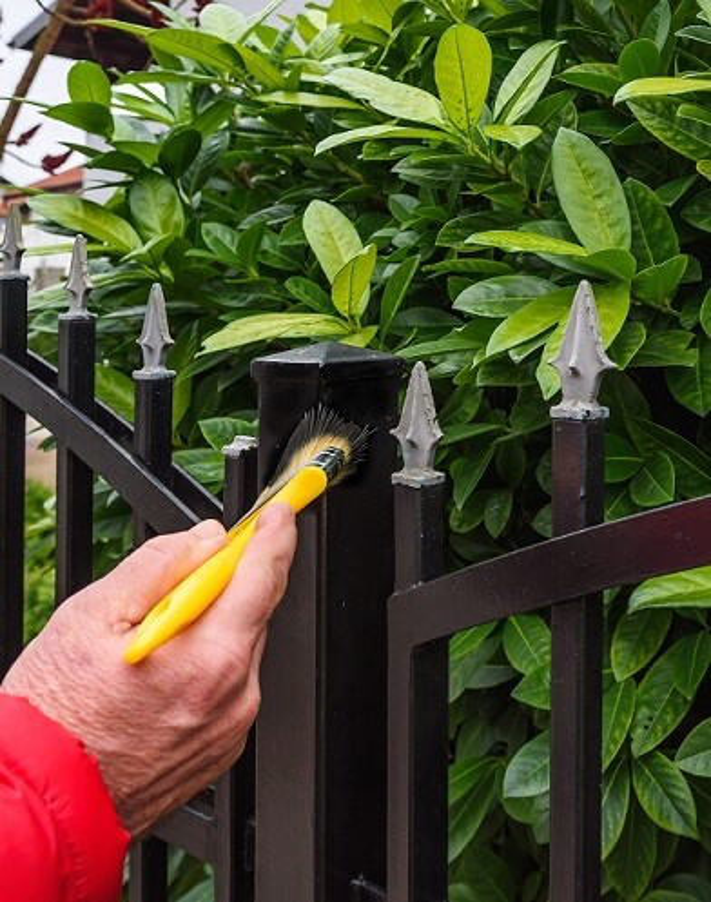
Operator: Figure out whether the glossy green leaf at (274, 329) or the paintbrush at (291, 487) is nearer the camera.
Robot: paintbrush
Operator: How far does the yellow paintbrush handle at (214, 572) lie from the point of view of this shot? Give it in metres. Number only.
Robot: 1.21
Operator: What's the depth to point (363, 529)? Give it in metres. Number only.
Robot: 1.34
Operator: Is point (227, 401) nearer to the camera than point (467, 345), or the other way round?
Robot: point (467, 345)
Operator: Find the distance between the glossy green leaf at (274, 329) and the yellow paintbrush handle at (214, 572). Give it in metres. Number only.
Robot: 0.36
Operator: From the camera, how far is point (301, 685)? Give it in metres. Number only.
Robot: 1.33
